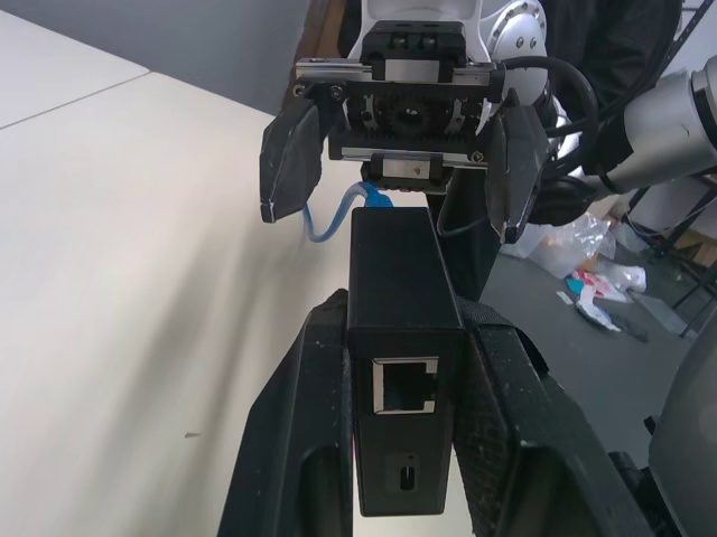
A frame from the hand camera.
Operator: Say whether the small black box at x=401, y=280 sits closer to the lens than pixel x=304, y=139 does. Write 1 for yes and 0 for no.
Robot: 1
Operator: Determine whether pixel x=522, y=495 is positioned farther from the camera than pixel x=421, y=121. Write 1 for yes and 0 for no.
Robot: 0
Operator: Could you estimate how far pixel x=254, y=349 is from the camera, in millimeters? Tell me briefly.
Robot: Close to 264 millimeters.
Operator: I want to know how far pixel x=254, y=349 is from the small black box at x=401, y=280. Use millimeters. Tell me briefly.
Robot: Approximately 199 millimeters.
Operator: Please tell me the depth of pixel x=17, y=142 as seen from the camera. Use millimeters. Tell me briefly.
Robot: 341 millimeters from the camera.
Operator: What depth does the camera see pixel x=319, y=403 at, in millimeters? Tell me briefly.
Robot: It's about 62 millimeters away.
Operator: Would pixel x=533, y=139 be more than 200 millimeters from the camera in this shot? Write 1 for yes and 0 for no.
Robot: 0
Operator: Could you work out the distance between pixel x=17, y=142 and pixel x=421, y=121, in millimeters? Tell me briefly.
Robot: I get 338 millimeters.
